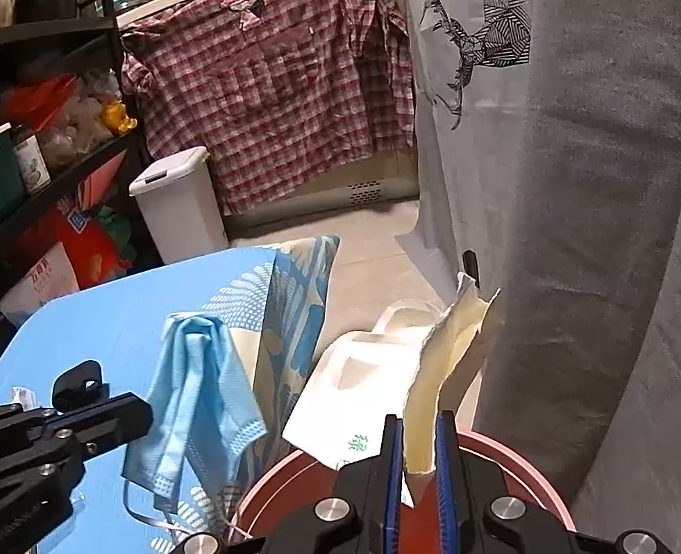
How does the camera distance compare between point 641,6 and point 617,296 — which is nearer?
point 641,6

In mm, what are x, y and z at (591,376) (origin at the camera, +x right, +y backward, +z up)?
(182, -266, -70)

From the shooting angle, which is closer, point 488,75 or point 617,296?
point 617,296

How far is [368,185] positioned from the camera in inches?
53.63

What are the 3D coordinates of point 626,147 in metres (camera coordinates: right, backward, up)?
(0.153, -0.190, 0.078)

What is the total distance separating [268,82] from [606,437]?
1161 mm

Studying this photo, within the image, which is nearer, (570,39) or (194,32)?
(570,39)

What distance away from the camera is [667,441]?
18.2cm

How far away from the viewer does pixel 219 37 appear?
1.040m

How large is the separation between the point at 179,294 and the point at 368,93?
85.6cm

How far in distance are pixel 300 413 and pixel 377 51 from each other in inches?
42.95

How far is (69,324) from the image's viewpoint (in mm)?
528

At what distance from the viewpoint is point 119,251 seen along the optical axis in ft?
3.637

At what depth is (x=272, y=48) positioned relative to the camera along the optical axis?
106.5 cm

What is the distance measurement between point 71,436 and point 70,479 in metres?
0.020

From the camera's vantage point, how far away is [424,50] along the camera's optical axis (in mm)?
482

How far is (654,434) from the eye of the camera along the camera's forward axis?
7.78 inches

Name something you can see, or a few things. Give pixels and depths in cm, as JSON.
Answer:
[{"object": "white paper bag", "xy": [437, 382], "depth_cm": 14.6}, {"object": "pink bin", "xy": [528, 486], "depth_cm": 25.7}]
